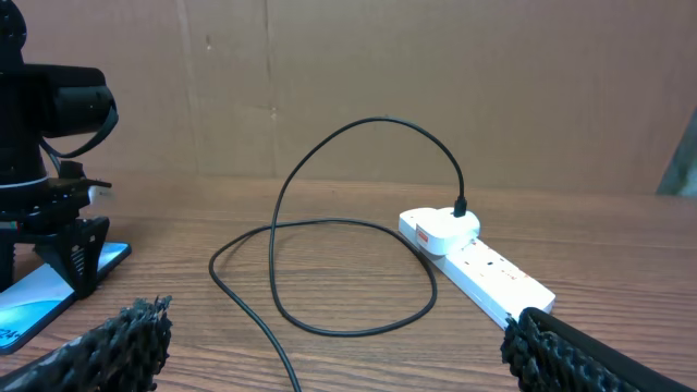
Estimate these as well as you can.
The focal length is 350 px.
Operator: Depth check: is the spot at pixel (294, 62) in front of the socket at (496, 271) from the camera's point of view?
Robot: no
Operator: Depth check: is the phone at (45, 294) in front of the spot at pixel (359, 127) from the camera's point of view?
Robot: yes
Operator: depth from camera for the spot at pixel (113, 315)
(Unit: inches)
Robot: 13.3
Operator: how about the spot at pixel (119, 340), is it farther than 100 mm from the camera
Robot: no
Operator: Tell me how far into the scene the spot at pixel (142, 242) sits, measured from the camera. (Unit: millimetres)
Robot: 454
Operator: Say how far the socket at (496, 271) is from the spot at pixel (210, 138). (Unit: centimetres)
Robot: 51.1
